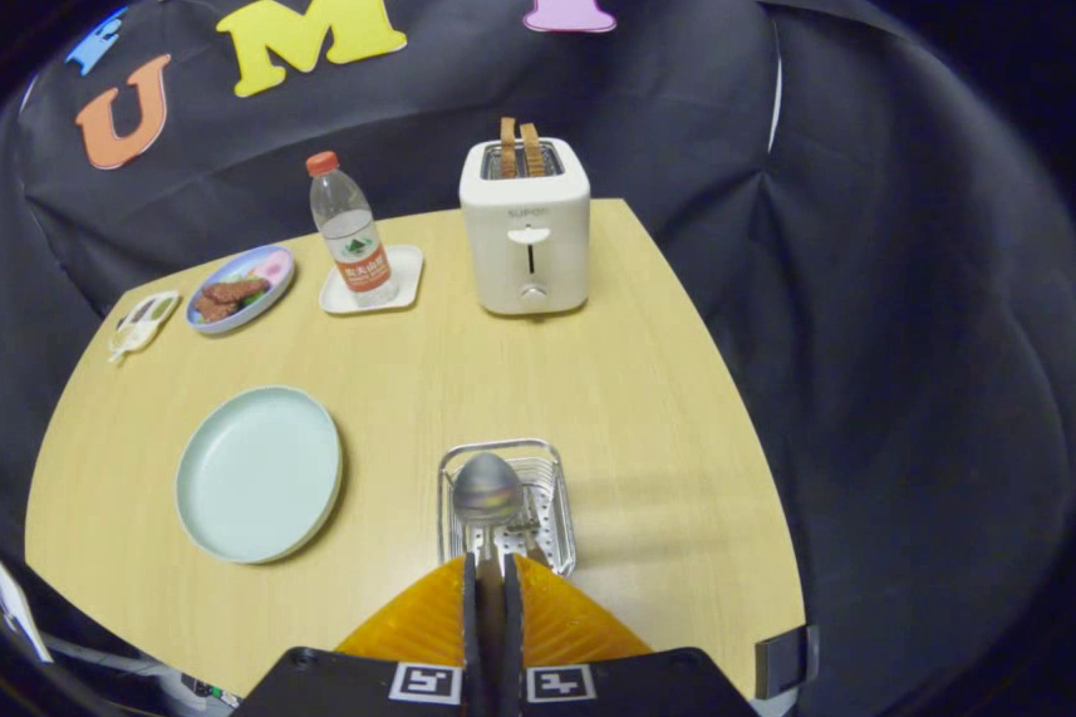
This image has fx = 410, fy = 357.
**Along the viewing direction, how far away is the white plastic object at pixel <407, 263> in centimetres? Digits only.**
53.4

